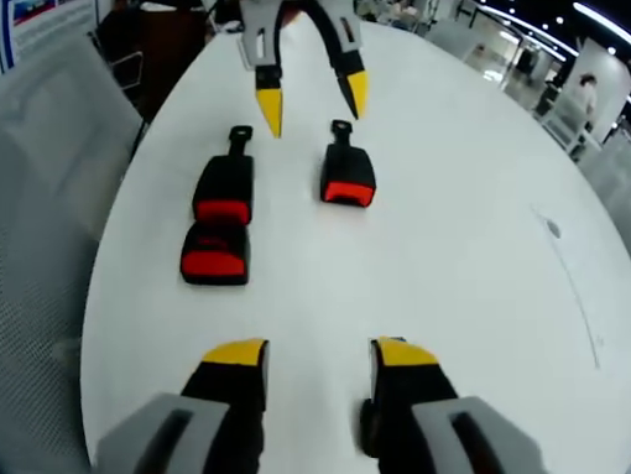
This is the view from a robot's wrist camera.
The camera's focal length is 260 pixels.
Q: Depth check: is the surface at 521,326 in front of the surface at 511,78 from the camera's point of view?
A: yes
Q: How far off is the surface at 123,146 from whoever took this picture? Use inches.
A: 10.0 in
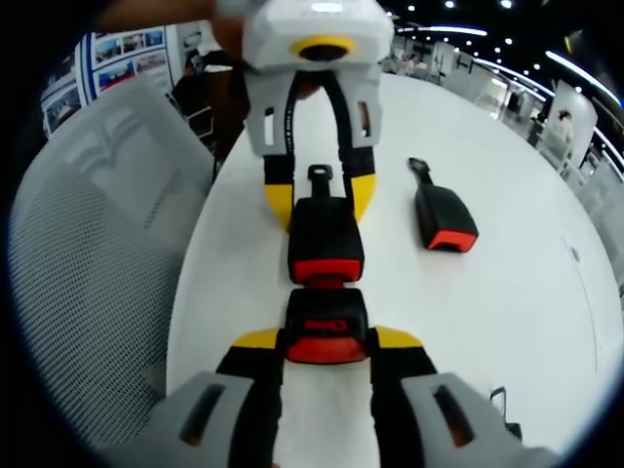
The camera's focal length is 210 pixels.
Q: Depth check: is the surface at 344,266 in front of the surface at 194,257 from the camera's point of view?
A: yes
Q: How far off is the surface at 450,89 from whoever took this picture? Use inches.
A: 38.9 in
